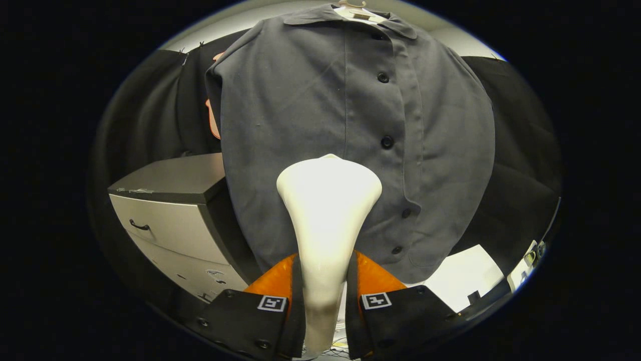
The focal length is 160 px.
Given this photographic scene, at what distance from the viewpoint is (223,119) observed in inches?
5.40

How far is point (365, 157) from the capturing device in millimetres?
181

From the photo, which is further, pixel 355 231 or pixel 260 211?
pixel 260 211

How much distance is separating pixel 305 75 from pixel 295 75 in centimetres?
1.2

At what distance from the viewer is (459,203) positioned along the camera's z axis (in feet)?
0.682

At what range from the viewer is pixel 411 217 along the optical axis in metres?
0.205

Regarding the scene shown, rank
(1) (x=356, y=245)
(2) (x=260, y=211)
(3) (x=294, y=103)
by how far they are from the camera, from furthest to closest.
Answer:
1. (1) (x=356, y=245)
2. (2) (x=260, y=211)
3. (3) (x=294, y=103)

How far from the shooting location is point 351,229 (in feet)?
0.429

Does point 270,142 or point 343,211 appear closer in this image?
point 343,211

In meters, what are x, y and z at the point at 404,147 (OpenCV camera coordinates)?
(0.095, -0.055, 0.174)

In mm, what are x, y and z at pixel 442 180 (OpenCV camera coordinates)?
(175, -11, 198)

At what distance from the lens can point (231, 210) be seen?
0.750 ft

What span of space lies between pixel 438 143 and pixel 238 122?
0.847 feet

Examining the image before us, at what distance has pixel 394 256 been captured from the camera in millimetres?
227

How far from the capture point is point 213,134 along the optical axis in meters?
0.792

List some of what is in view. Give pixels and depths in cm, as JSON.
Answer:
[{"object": "hanging grey shirt", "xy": [300, 100], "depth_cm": 15.9}, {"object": "garment steamer", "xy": [328, 200], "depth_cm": 13.5}, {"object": "button placket", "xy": [385, 142], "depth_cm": 17.4}]

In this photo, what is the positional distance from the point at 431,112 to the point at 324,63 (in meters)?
0.159

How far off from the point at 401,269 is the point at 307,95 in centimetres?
36.2
